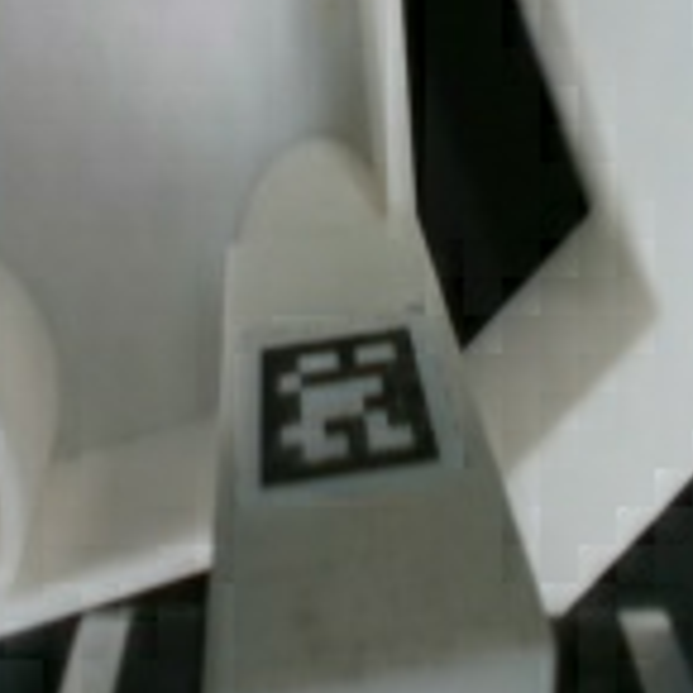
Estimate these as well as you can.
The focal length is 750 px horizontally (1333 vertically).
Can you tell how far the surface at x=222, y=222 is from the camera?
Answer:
5.8 inches
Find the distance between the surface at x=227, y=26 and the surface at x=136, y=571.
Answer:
2.3 inches
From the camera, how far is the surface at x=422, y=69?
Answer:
5.7 inches
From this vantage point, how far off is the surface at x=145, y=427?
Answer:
6.2 inches
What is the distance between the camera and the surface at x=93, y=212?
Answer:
5.7 inches
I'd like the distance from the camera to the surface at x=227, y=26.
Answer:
5.5 inches
